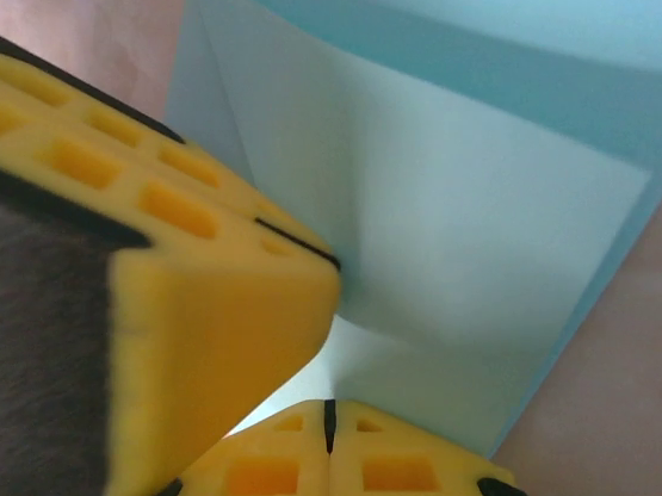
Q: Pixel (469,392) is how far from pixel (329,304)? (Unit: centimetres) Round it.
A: around 3 cm
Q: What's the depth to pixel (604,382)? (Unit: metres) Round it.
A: around 0.07 m
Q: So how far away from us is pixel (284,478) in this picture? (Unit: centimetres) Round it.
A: around 7 cm
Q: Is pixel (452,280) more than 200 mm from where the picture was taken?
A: no
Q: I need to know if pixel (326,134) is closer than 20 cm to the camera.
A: yes
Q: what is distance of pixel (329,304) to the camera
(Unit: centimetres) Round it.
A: around 7 cm
